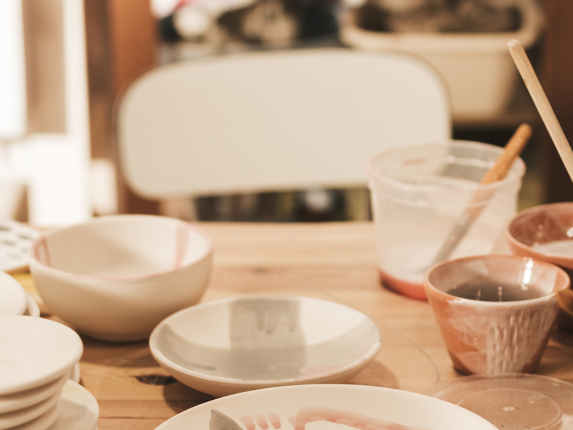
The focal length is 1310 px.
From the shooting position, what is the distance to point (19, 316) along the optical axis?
2.42 ft

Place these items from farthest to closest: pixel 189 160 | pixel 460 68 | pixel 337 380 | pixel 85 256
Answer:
1. pixel 460 68
2. pixel 189 160
3. pixel 85 256
4. pixel 337 380

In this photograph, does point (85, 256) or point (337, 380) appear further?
point (85, 256)

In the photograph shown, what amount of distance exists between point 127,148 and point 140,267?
48 cm

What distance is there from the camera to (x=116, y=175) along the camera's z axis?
1.64 m

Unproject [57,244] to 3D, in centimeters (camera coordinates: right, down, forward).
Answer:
(-17, 2, 99)

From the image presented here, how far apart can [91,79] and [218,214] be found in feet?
0.97

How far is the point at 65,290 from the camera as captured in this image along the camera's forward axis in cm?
91

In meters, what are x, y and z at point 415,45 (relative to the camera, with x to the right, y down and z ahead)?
(0.17, -0.23, 1.74)

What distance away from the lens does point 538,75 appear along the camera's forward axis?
1814mm

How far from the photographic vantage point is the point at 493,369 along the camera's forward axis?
33.4 inches

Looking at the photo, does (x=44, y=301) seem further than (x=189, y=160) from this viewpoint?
No

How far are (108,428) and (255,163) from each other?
0.71 meters

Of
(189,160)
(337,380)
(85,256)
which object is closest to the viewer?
(337,380)

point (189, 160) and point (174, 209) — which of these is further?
point (174, 209)

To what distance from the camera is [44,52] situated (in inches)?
78.4

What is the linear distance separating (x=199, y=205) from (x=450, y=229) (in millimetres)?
939

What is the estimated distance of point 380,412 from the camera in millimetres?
772

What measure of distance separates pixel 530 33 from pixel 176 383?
1001 millimetres

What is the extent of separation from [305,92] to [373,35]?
0.30 metres

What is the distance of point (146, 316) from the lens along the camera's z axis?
913 millimetres

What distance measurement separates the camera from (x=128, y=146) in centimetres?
146

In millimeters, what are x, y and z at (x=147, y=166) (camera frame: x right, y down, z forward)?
(-155, -55, 1467)
